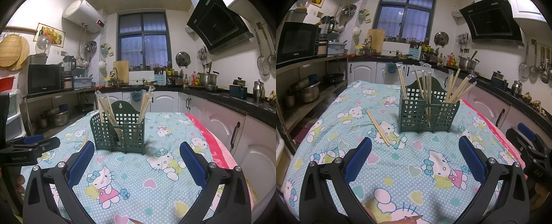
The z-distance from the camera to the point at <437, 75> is 136.8 cm.
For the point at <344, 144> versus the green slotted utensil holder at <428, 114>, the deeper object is the green slotted utensil holder at <428, 114>.
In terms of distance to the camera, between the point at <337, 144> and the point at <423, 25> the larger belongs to the point at <423, 25>.
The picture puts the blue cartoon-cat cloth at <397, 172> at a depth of 18.8 cm.
